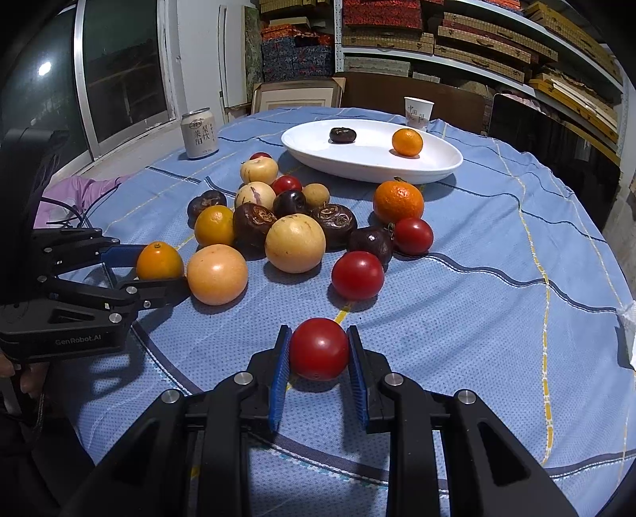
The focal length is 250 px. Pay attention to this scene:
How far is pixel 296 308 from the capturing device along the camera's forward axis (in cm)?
14.9

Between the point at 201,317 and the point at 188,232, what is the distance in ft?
0.357

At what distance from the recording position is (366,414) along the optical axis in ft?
0.213

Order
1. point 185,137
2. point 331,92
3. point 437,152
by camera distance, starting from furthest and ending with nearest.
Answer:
point 331,92 → point 185,137 → point 437,152

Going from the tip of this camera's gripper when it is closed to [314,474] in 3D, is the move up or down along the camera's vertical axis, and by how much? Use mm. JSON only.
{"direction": "down", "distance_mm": 50}

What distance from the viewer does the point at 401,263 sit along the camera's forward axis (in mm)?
176

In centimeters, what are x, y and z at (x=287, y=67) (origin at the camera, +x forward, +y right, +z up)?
(124.3, -22.4, 139.8)

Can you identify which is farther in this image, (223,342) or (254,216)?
(254,216)

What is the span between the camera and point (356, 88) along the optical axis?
3.700 ft

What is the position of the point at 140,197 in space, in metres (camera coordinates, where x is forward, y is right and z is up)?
(0.280, -0.266, 0.109)

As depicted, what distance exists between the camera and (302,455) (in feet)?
0.277

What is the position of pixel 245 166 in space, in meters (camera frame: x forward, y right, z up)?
(0.245, -0.083, 0.116)

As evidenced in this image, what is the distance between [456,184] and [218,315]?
318 mm

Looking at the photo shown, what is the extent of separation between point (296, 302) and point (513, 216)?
10.88 inches

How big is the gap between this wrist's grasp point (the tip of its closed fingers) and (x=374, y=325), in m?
0.033

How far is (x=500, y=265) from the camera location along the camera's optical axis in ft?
0.557

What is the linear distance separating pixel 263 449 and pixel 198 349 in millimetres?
69

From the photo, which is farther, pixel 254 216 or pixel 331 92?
pixel 331 92

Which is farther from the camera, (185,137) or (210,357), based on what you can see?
(185,137)

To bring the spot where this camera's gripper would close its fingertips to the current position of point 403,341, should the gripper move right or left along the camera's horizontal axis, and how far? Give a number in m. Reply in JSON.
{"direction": "right", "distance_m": 0.046}

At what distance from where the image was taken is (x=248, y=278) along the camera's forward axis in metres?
0.168

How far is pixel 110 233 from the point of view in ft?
0.713

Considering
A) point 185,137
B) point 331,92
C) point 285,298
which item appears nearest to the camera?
point 285,298

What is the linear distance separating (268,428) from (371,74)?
5.133ft

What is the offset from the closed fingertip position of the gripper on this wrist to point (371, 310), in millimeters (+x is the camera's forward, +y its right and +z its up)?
(18, 30, 12)

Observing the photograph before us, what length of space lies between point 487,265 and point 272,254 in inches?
6.80

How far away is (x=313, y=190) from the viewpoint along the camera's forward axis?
8.43 inches
